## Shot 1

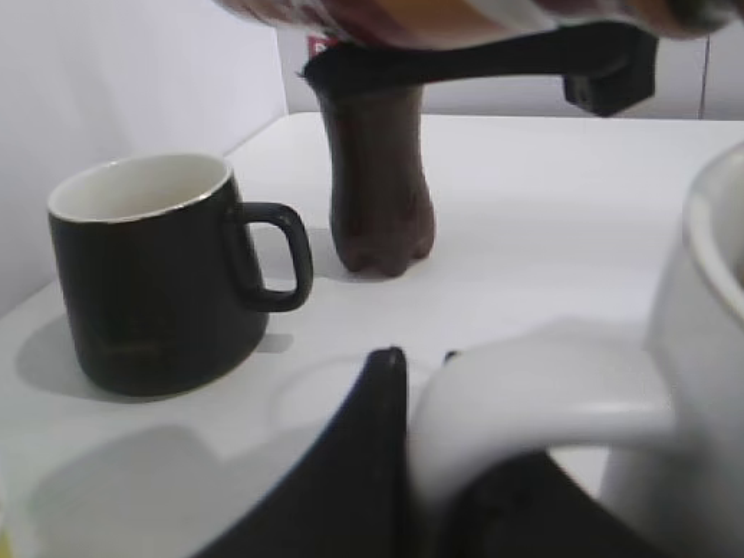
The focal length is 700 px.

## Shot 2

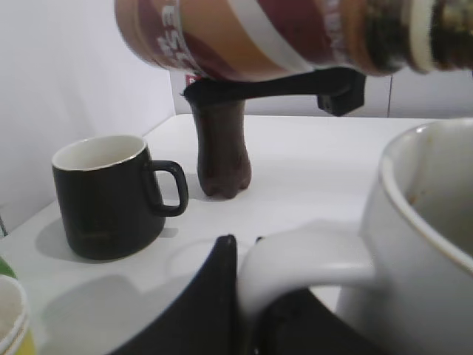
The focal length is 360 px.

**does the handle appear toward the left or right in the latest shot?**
Left

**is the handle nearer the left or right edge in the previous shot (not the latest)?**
Left

